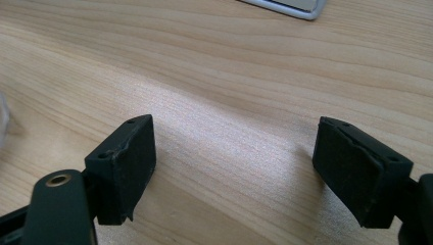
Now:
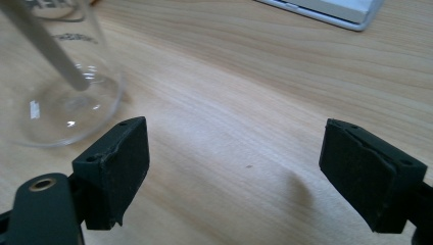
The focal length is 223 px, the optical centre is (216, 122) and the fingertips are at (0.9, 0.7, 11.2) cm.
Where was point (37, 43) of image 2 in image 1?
out of view
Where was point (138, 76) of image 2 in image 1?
[38, 97]
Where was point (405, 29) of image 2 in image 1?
[361, 14]
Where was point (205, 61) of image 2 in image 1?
[127, 71]
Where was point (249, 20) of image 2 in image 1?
[184, 13]
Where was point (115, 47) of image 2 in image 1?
[12, 58]
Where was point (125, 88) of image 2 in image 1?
[18, 116]
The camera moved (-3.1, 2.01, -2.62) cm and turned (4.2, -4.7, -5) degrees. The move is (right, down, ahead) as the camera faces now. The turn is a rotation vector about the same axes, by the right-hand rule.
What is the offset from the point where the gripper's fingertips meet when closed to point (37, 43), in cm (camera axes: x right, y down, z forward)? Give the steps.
Same point in image 1: out of view, so can't triangulate
Depth ≈ 10.5 cm
Right of the camera = (x − centre x) × depth / focal length = (37 − 216) × 10.5 / 223 = -8.4 cm
Down from the camera = (y − centre y) × depth / focal length = (43 − 122) × 10.5 / 223 = -3.7 cm
From the fingertips = (right, down, depth) − fingertips = (-8.4, -3.7, 10.5) − (0.9, 0.7, 11.2) = (-9.3, -4.4, -0.7) cm
Between the fingers? no
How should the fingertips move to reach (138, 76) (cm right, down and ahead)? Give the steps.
Same point in image 1: (38, 97)
Lens distortion: small
With the camera's turn undone = (38, 97) rotated by (-4.2, 4.7, 5) degrees = (69, 101)
Parallax in x = 69 − 138 = -69 px
Pixels from centre = 69 − 216 = -147 px
Depth = (focal length × move right − pixels from centre × move ahead) / parallax = (223 × (-3.1) − (-147) × (-2.62)) / (-69) = (-691.3 − 385.14) / (-69) = -1076.44 / (-69) = 15.6 cm
Right of the camera = (x − centre x) × depth / focal length = (138 − 216) × 15.6 / 223 = -5.5 cm
Down from the camera = (y − centre y) × depth / focal length = (76 − 122) × 15.6 / 223 = -3.2 cm
From the fingertips = (right, down, depth) − fingertips = (-5.5, -3.2, 15.6) − (0.9, 0.7, 11.2) = (-6.4, -3.9, 4.4) cm
Between the fingers? no
